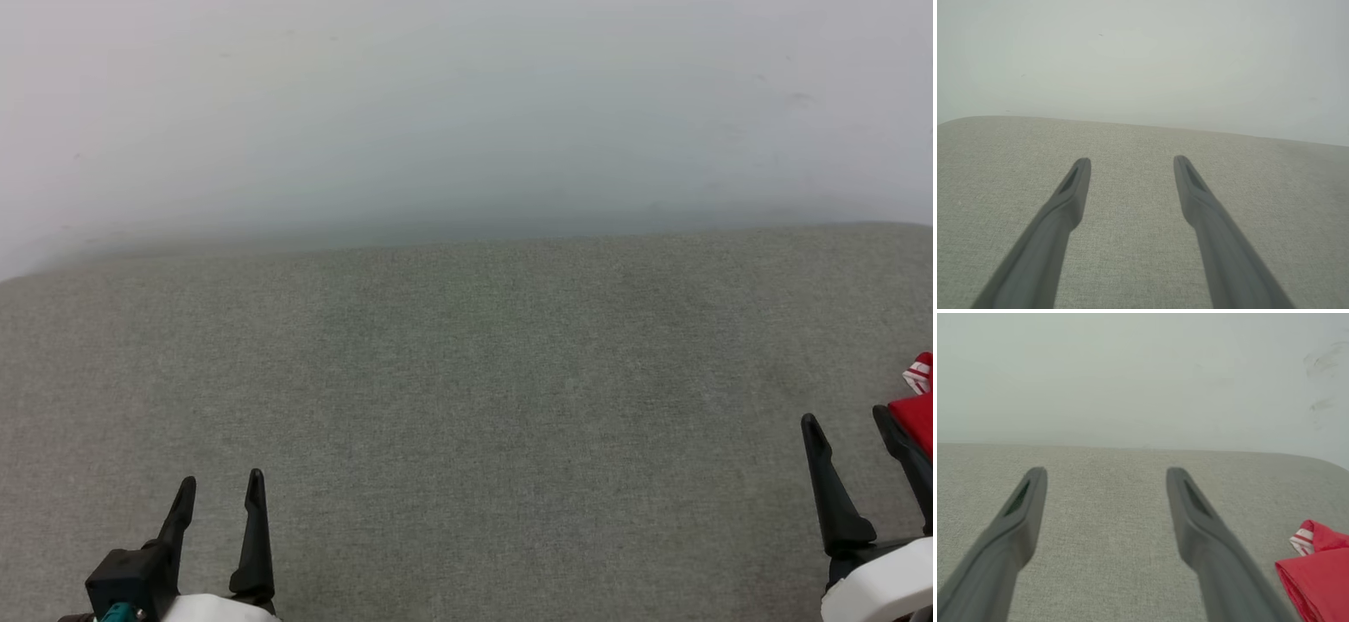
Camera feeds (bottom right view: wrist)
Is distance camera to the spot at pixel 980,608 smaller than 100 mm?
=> yes
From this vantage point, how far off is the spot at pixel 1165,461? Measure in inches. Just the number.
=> 18.8
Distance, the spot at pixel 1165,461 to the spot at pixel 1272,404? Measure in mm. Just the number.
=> 317
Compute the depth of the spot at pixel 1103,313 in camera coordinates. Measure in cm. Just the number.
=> 55.5
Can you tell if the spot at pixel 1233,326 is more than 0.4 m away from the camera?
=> yes
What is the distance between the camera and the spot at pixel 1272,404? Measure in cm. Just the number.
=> 65.8
